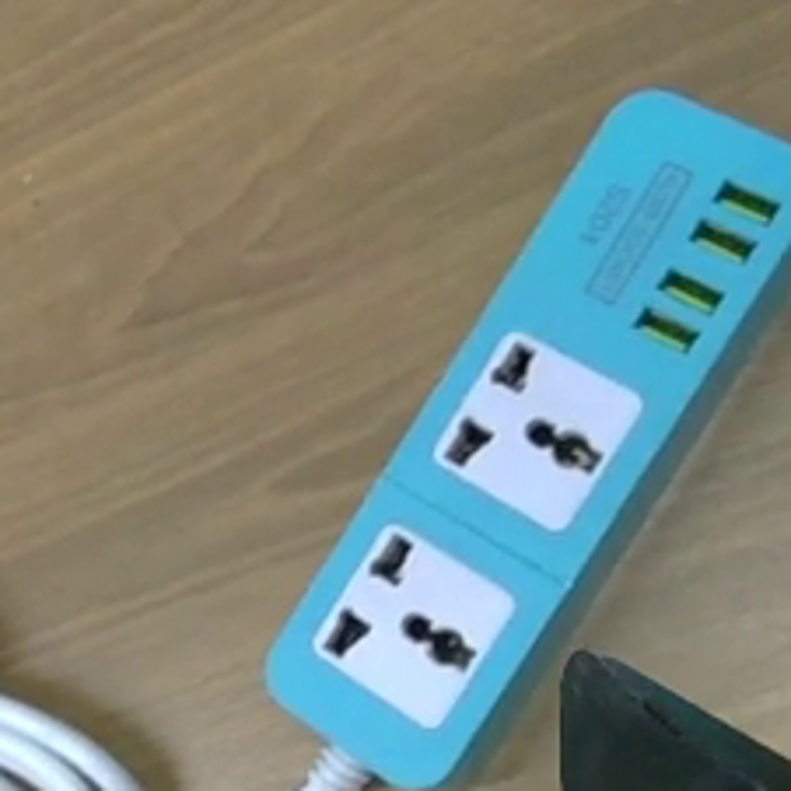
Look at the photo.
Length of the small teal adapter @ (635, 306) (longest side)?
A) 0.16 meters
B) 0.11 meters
A)
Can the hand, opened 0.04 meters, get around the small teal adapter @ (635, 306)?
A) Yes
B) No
B)
